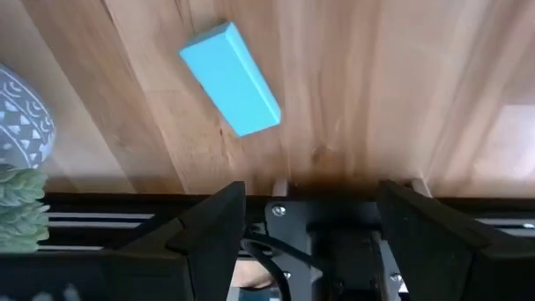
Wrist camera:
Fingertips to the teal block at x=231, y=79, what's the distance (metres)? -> 0.082
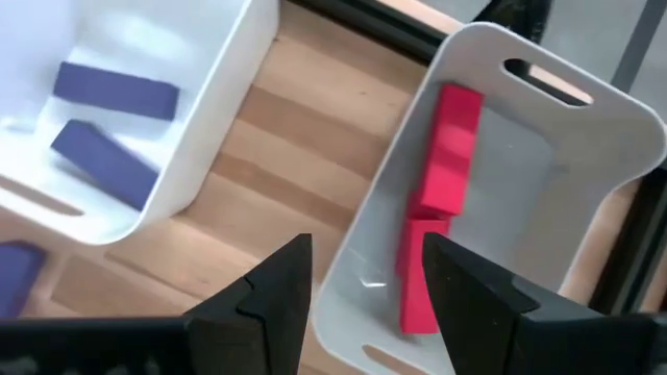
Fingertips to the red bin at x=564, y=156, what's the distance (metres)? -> 0.218
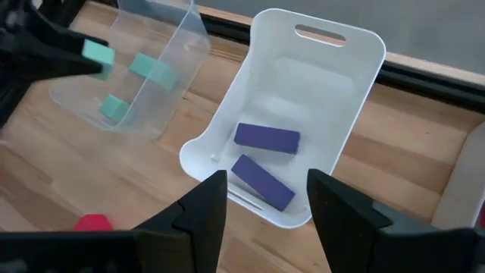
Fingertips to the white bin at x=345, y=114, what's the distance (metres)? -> 0.212
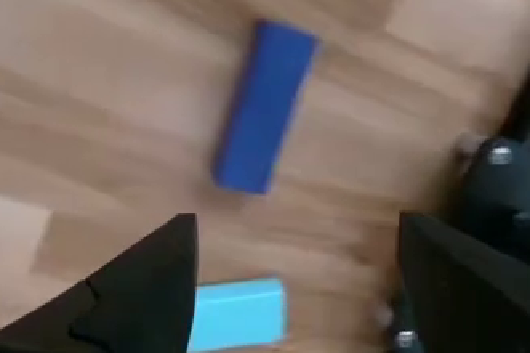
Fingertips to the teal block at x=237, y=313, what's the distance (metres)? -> 0.168
